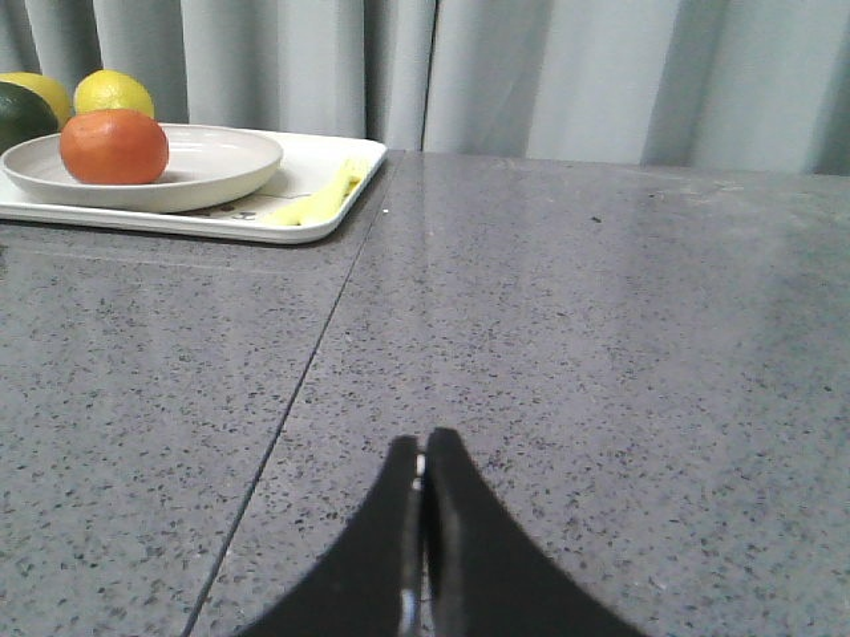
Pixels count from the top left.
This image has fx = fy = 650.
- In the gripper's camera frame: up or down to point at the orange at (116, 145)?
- up
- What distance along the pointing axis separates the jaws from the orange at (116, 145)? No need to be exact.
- 38 cm
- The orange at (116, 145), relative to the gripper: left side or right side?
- left
